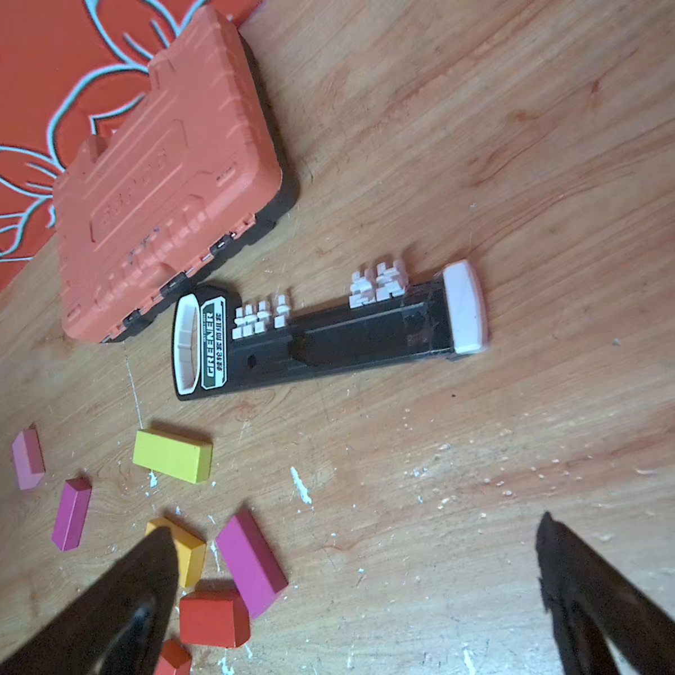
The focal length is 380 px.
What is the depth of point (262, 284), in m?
0.327
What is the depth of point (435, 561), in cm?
22.5
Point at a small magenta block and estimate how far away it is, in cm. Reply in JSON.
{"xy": [26, 446], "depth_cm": 46.6}
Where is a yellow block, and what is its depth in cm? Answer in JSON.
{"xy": [164, 453], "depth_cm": 33.9}
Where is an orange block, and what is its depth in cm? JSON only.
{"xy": [213, 612], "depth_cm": 28.4}
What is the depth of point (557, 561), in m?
0.088
